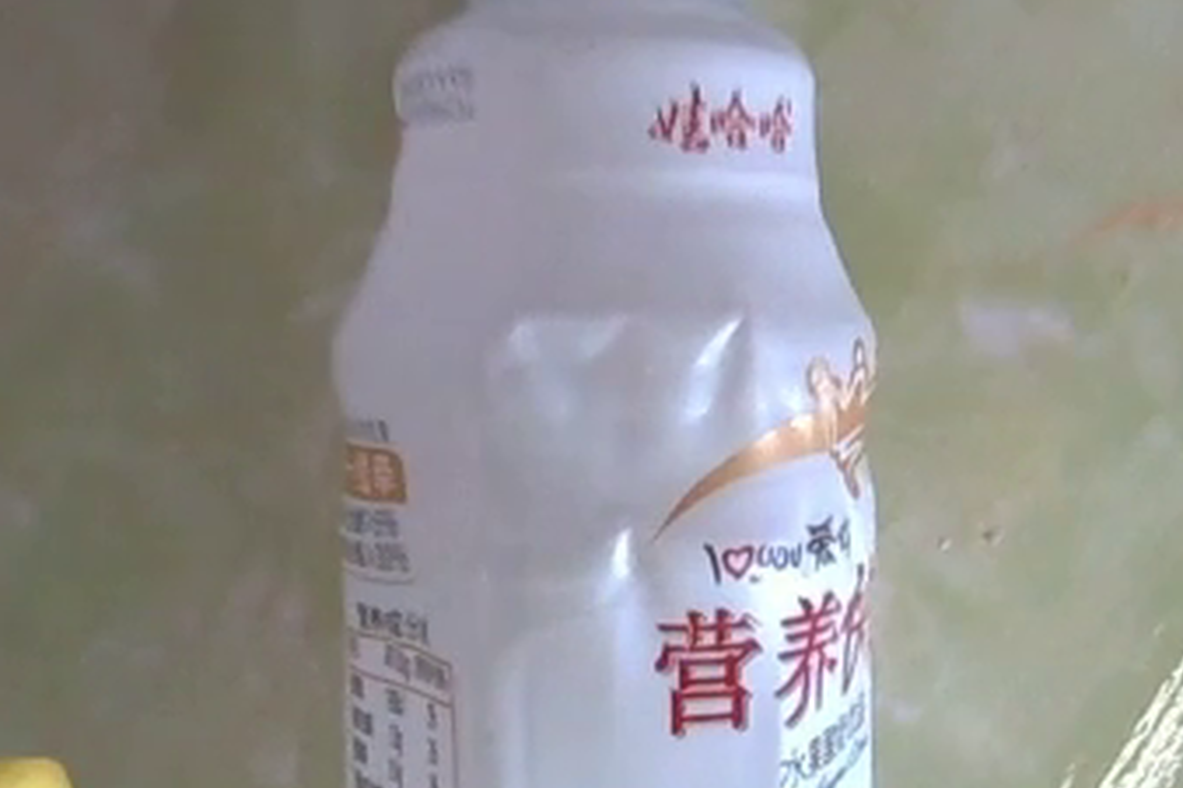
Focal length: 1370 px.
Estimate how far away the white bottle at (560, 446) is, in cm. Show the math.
Real size ≈ 6.0 cm
Endpoints: (344, 446), (862, 446)
Size in the image = 862 − 344 = 518 px
Distance = focal length × real size ÷ size in the image = 1370 × 6.0 ÷ 518 = 15.9 cm
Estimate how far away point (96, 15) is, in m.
0.21
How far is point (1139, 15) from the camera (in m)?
0.21
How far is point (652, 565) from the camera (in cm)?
14.5
